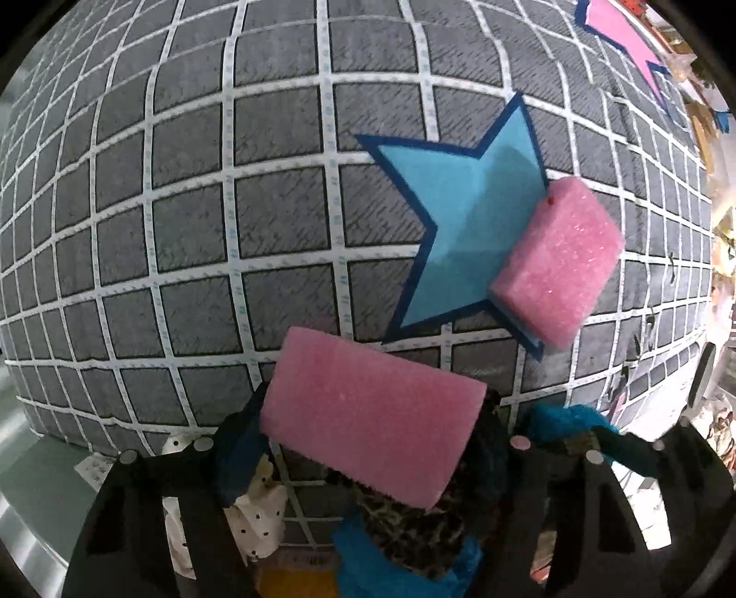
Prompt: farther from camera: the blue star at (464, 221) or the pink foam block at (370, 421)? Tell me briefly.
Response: The blue star is the farther one.

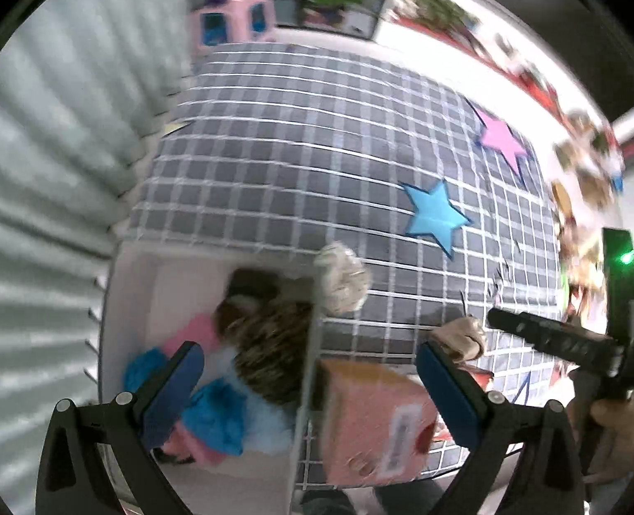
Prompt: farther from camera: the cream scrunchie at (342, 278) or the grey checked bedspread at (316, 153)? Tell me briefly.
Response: The grey checked bedspread is the farther one.

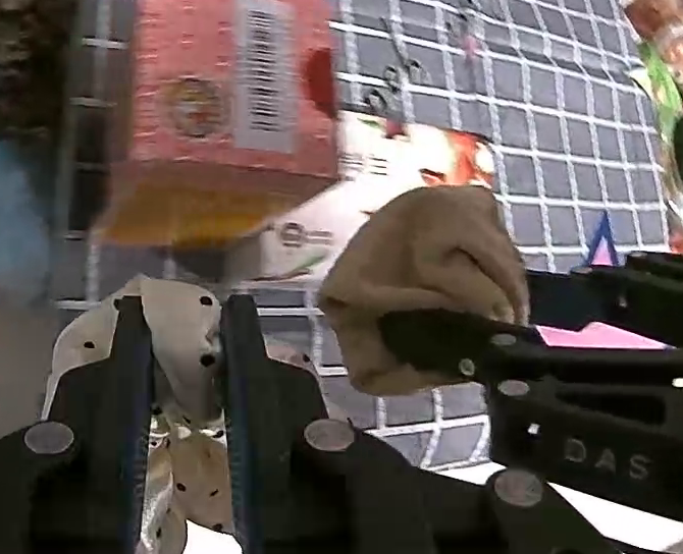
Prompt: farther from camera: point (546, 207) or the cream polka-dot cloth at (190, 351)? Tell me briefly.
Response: Point (546, 207) is the farther one.

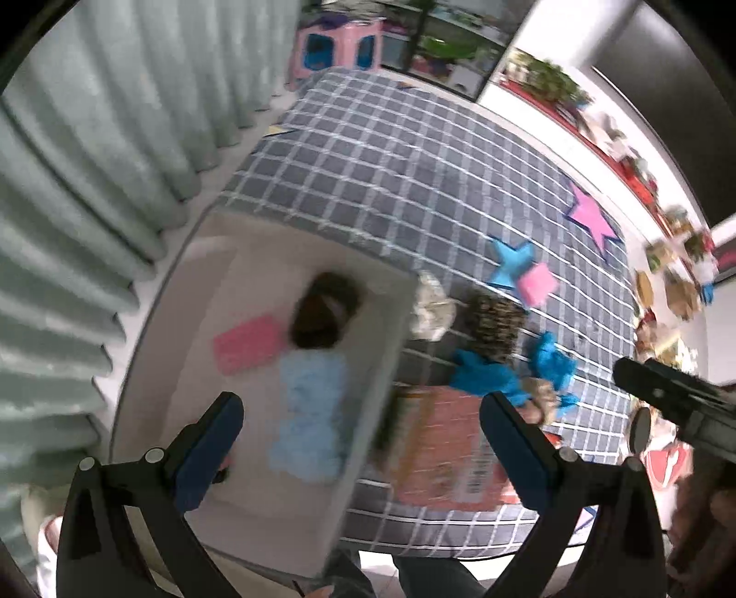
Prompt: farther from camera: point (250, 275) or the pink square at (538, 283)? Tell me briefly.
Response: The pink square at (538, 283) is the farther one.

